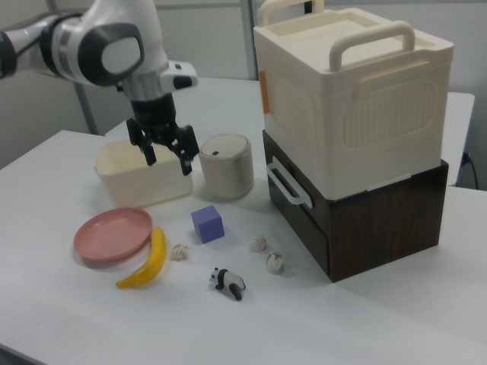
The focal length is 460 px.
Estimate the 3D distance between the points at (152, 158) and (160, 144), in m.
0.071
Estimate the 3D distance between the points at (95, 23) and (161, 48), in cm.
13.0
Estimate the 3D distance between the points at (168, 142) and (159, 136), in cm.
2.0
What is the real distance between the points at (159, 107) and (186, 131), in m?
0.064
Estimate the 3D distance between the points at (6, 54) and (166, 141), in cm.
29.2
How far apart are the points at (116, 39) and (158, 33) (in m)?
0.097
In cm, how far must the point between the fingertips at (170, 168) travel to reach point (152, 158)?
4.6
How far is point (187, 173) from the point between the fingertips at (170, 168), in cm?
4.9
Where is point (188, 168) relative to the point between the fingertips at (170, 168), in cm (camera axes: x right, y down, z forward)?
4.1, 0.1, -4.1
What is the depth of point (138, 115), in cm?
81.9
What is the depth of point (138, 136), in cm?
92.8
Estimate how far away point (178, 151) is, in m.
0.858
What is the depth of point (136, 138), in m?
0.909
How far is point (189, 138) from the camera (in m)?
0.846
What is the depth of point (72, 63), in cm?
67.1
